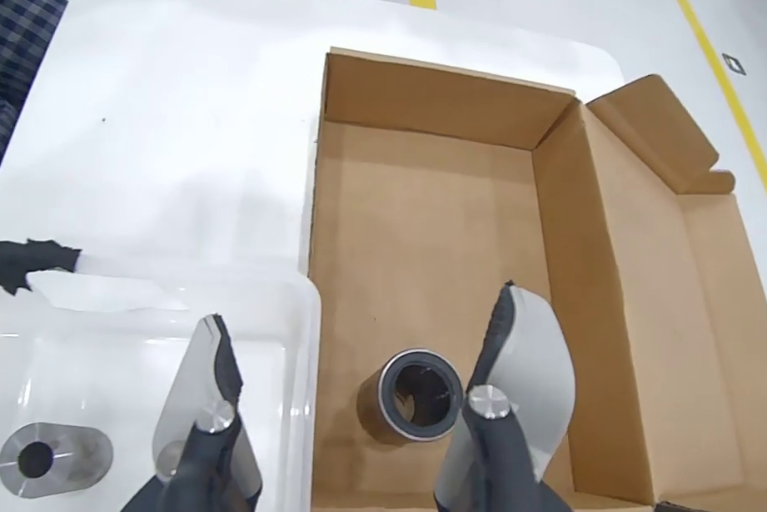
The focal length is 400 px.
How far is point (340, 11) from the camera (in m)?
0.408
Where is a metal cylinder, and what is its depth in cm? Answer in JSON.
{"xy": [412, 397], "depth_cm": 26.7}
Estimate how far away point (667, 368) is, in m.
0.278
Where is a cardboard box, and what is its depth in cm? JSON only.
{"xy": [453, 183], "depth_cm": 35.5}
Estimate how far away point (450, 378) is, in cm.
22.7
